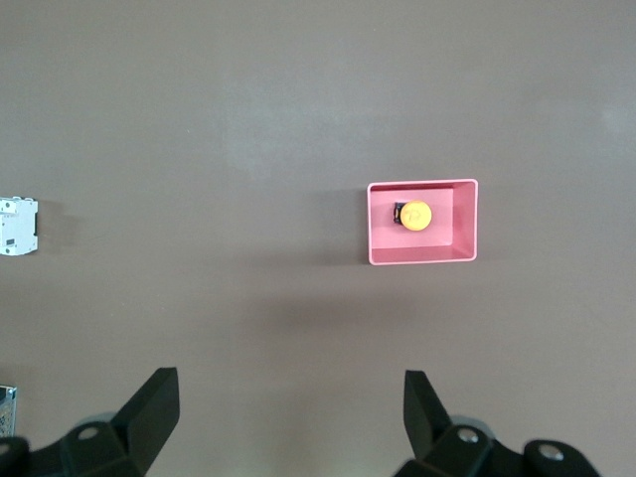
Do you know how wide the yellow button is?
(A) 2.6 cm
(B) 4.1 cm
(B)
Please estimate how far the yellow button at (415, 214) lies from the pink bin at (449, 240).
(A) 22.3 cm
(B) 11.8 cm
(B)
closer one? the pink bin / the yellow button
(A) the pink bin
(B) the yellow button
(B)
